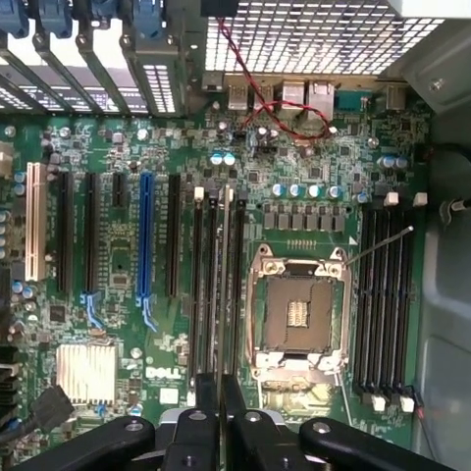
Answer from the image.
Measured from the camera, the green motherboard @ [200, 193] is 0.271 meters away.
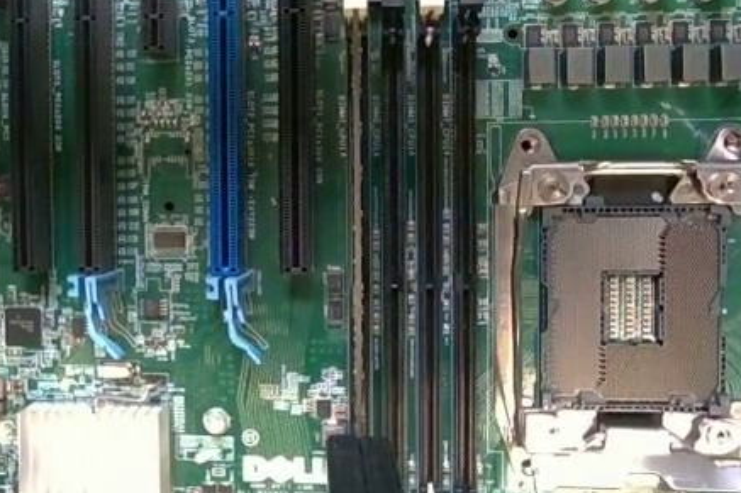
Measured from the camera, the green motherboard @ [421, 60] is 0.192 meters away.
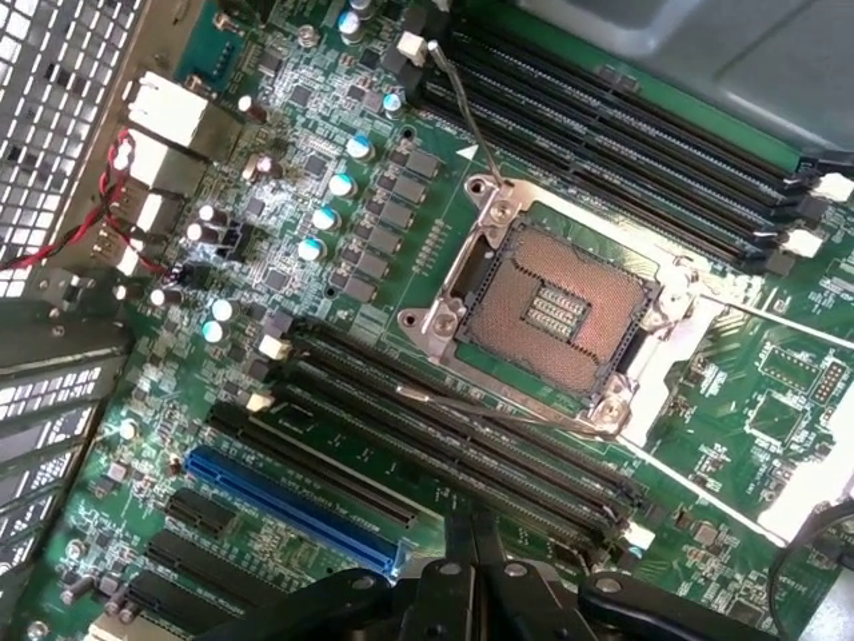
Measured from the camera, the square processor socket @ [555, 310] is 0.199 meters away.
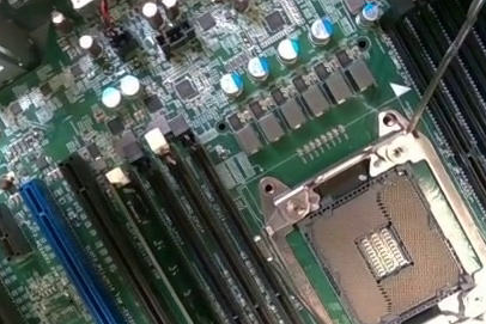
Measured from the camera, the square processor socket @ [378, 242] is 0.199 meters away.
